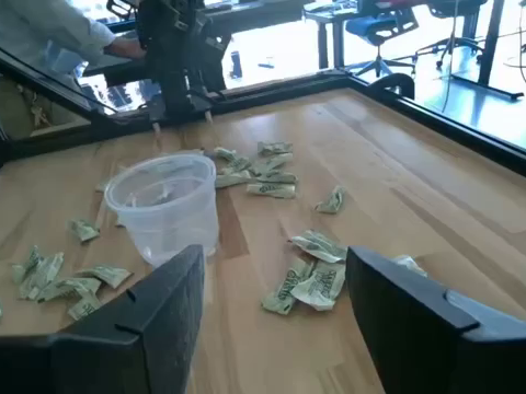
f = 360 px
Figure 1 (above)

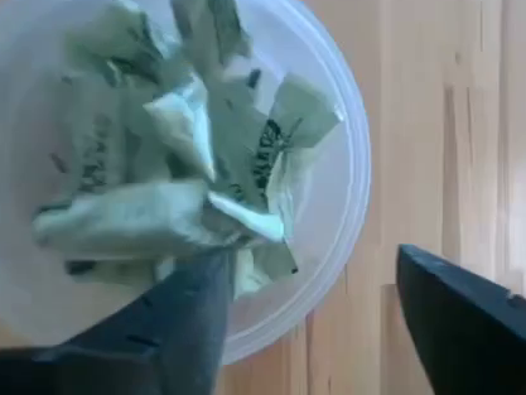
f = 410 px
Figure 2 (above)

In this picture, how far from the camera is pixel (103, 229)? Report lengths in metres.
0.107 metres

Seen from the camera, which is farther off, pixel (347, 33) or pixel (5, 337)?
pixel (347, 33)

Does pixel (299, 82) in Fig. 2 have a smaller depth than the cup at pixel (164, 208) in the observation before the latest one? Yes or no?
yes

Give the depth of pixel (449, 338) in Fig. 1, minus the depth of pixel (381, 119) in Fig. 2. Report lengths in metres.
-0.157 metres

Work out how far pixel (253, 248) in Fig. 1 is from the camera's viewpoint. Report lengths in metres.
0.363 metres

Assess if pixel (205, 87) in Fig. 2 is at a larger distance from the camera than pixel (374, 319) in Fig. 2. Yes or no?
no

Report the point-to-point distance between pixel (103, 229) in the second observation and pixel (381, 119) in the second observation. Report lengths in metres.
0.162 metres

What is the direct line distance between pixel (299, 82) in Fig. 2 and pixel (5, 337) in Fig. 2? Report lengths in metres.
0.155 metres

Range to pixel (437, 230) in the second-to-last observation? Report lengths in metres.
0.352 metres

